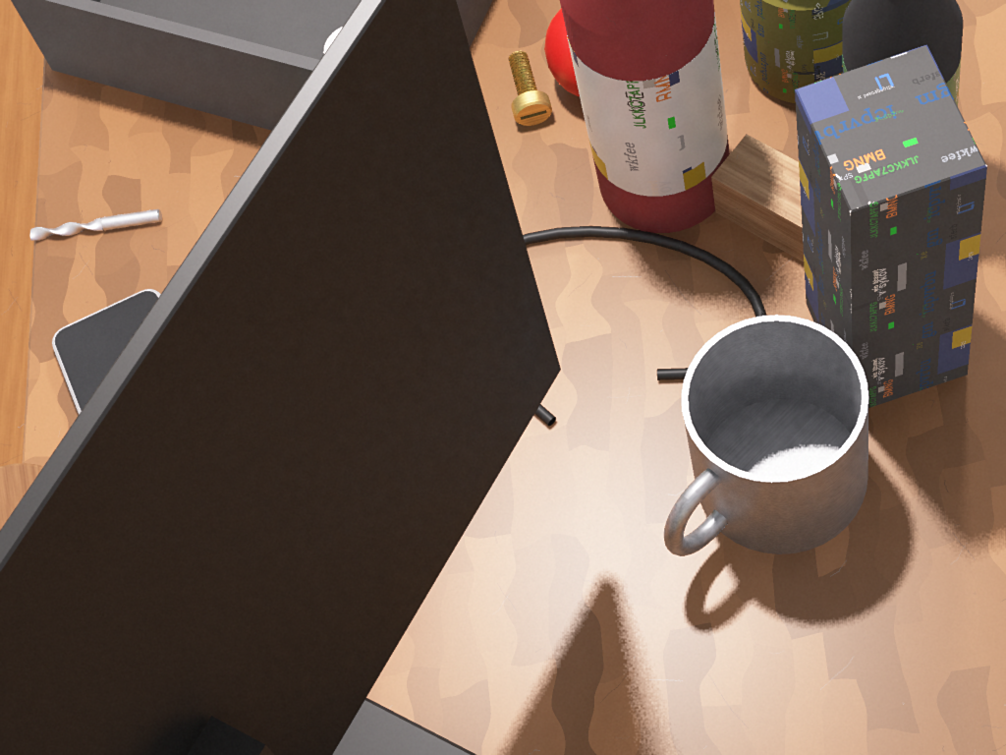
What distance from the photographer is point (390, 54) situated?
71.2cm

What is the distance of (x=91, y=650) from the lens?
0.691m

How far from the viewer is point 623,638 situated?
1.077 meters

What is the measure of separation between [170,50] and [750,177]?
345 mm

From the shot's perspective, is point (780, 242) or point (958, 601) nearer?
point (958, 601)

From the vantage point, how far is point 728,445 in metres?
1.112

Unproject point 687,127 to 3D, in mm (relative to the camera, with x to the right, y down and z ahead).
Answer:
(96, -131, 1094)

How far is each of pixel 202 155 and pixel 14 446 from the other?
749 mm

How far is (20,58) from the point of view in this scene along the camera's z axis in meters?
2.129

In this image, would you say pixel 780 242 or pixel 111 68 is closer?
pixel 780 242

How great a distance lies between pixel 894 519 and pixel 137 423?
1.752ft

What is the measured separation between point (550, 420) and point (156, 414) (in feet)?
1.612

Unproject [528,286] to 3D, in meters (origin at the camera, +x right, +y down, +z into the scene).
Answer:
(0.011, -0.040, 0.914)

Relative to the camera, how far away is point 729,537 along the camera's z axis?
1090 mm

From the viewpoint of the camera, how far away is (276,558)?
0.792 meters

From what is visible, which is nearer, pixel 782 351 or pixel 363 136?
pixel 363 136

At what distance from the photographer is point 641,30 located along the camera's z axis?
3.327 ft

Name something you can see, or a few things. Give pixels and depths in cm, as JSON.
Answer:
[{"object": "bolt", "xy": [528, 97], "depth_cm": 120.9}]
